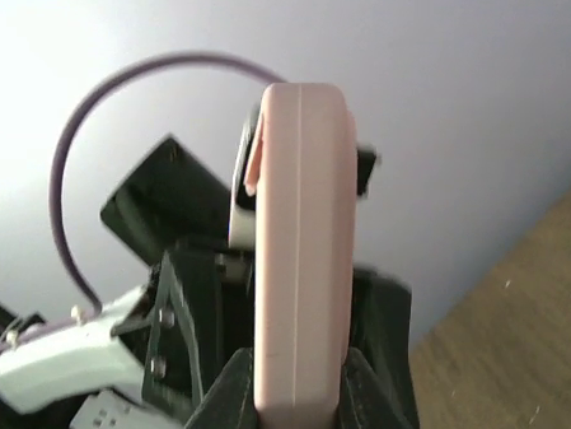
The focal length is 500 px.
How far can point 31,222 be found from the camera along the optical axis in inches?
28.62

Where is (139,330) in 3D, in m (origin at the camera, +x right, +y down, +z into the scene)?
(-0.099, 0.078, 0.338)

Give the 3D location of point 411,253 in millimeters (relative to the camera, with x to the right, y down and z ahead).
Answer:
(189, 59, 746)

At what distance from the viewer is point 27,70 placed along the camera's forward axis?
664 mm

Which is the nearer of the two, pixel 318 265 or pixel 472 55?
pixel 318 265

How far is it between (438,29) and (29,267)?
68.5 centimetres

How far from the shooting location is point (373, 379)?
0.257 feet

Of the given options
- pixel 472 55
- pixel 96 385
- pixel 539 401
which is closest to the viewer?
pixel 96 385

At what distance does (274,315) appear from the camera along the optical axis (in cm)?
6.5

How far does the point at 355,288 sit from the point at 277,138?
162 mm

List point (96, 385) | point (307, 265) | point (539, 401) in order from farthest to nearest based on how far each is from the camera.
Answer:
point (539, 401) > point (96, 385) > point (307, 265)

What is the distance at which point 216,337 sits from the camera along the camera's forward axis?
6.62 inches

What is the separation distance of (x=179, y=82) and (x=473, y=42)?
1.335ft

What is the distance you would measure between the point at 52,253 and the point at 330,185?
30.12 inches

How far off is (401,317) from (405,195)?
54.2cm

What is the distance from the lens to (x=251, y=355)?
8.7 cm

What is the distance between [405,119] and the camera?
695mm

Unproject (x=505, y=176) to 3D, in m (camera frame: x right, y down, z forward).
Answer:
(0.322, -0.056, 0.720)

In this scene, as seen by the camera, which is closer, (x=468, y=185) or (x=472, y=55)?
(x=472, y=55)

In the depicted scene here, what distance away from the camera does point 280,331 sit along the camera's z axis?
0.213 feet

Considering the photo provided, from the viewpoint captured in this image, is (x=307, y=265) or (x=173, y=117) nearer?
(x=307, y=265)

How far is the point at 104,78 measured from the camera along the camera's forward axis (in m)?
0.670

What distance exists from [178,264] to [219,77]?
520mm
